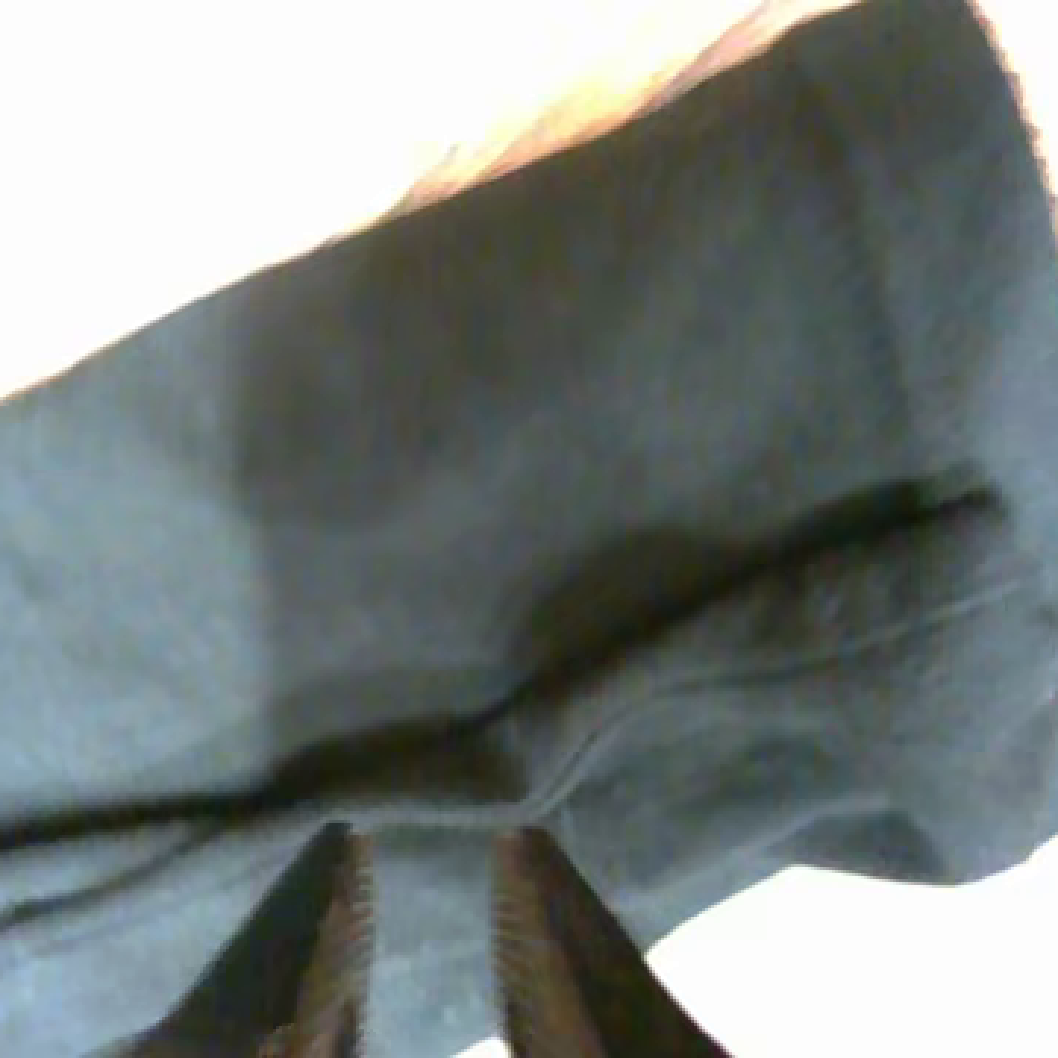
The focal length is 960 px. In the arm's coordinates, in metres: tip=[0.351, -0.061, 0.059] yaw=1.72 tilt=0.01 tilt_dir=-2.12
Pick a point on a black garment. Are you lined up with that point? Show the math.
Black garment: pixel (571, 524)
Going straight down, the gripper lands at: (435, 585)
Offset right in the picture: about 0.021 m
Offset up in the picture: about 0.011 m
Picture right, in the arm's axes = (cos(yaw), sin(yaw)) = (cos(1.72), sin(1.72)) = (-0.149, 0.989)
Picture up, in the arm's axes = (-sin(yaw), cos(yaw)) = (-0.989, -0.149)
Move = offset right * picture right + offset up * picture up = 0.021 * (-0.149, 0.989) + 0.011 * (-0.989, -0.149) = (-0.014, 0.019) m
Goal = tip + move = (0.351, -0.061) + (-0.014, 0.019) = (0.337, -0.042) m
Length of the move = sqrt((-0.014)^2 + 0.019^2) = 0.024 m
Lined up (within 0.02 m)? 0.024 >= 0.02, so no
